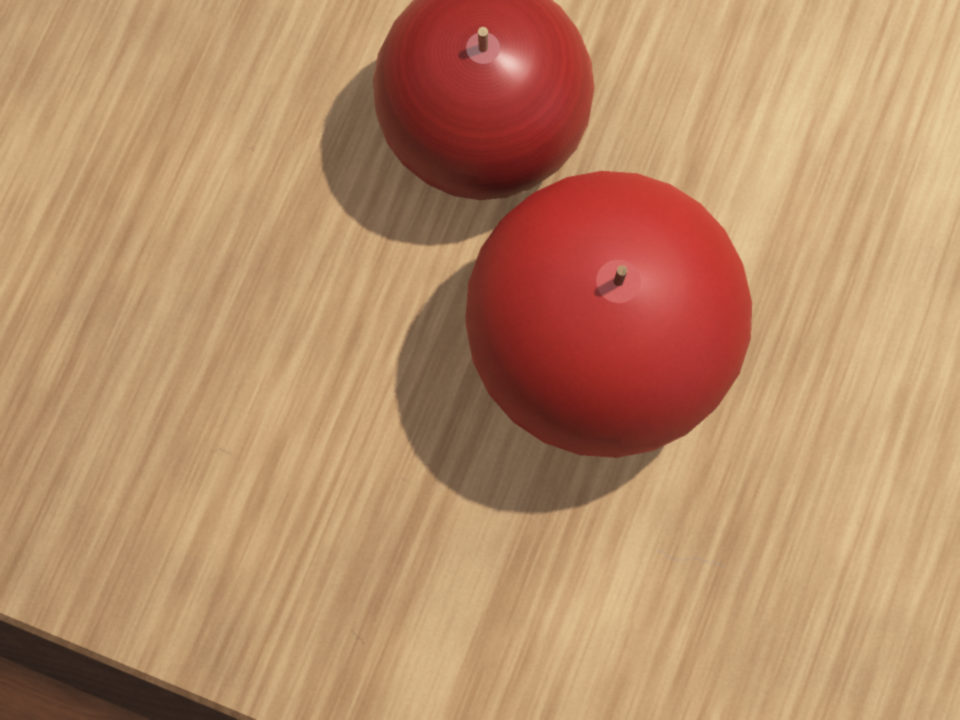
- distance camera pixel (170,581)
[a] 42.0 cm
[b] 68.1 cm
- [a] 42.0 cm
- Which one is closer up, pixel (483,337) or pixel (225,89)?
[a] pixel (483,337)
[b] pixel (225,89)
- [a] pixel (483,337)
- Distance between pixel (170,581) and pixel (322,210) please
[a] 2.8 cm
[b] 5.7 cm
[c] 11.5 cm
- [c] 11.5 cm
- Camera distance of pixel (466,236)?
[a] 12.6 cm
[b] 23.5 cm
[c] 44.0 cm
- [c] 44.0 cm
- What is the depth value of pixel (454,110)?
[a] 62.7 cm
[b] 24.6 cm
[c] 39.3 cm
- [c] 39.3 cm
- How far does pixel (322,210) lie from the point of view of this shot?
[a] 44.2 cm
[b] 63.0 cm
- [a] 44.2 cm
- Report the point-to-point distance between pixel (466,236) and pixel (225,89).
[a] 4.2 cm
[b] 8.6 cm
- [b] 8.6 cm
